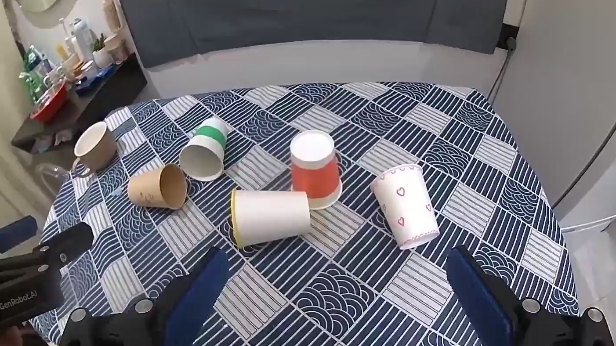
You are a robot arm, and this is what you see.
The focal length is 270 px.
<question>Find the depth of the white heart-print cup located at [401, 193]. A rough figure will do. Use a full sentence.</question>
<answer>From where the picture was taken, the white heart-print cup located at [401, 193] is about 31 centimeters away.</answer>
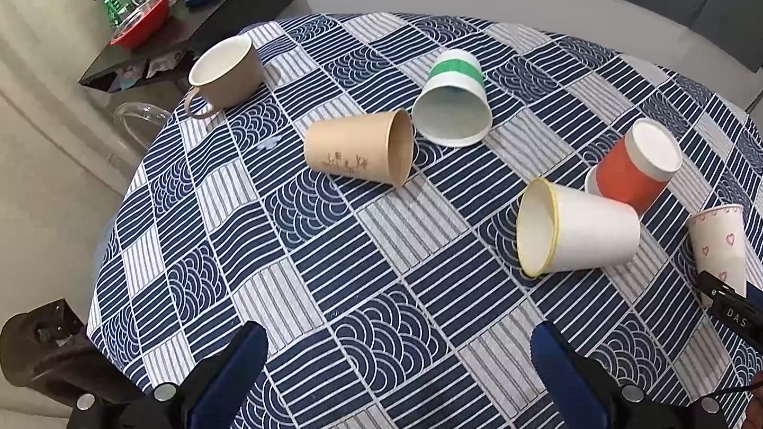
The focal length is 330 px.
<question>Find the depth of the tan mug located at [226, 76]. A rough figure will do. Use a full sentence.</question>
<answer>From where the picture was taken, the tan mug located at [226, 76] is about 32 centimeters away.</answer>
